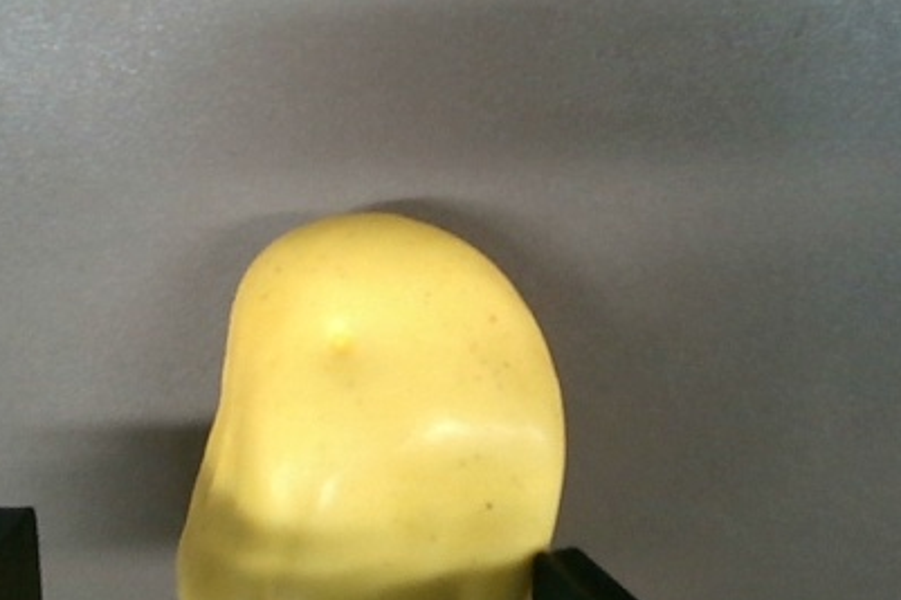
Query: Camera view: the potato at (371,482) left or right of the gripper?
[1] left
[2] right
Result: [2]
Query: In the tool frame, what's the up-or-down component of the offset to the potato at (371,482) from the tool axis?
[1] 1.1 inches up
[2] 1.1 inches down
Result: [1]
